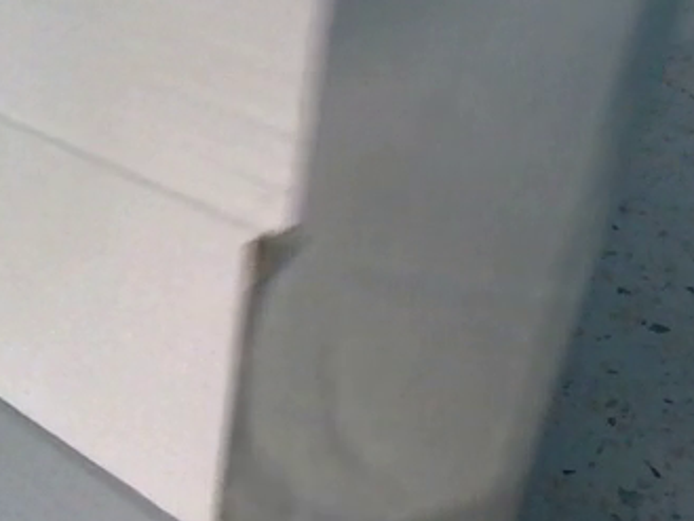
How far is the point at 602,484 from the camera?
0.504ft

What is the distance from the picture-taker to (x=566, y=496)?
0.153 meters

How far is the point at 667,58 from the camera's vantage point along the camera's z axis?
0.226m

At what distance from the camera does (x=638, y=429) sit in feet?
0.523

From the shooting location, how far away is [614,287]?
182 mm

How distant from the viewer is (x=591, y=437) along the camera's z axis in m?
0.160

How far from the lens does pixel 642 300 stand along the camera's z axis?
7.02 inches
